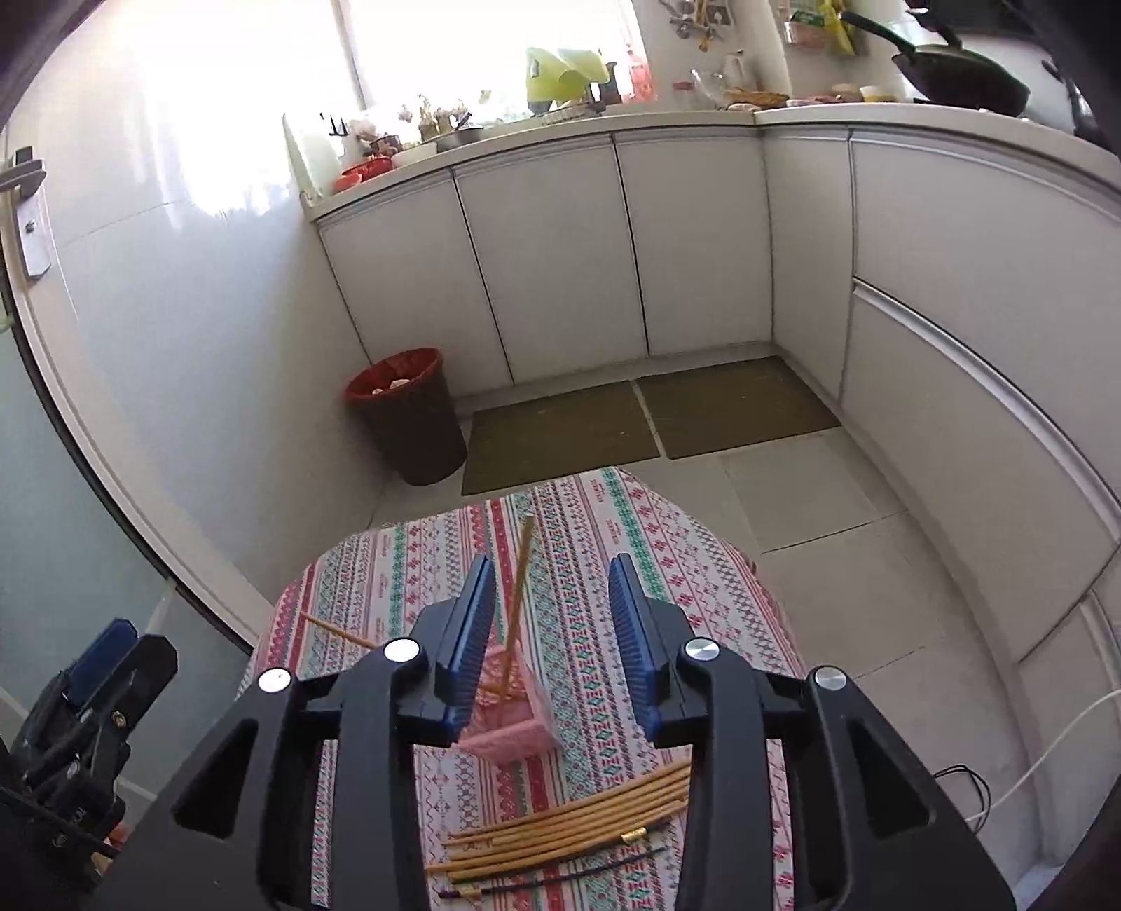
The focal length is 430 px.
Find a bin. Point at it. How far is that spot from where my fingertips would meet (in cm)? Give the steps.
Where the fingertips would meet: pixel (556, 583), depth ≈ 12.9 cm
Bin: pixel (414, 422), depth ≈ 98.8 cm
Ahead = object depth - fingertip depth = 98.8 - 12.9 = 85.9 cm
Right of the fingertips ≈ -33.0 cm
Down from the fingertips ≈ -13.4 cm
Straight-line distance = sqrt(ahead^2 + right^2 + down^2) = sqrt(85.9^2 + (-33.0)^2 + (-13.4)^2) = 93.0 cm
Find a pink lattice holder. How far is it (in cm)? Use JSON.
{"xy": [527, 731], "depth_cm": 27.3}
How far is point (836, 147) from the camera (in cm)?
53.5
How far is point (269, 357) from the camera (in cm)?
72.0
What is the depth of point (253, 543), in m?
0.604
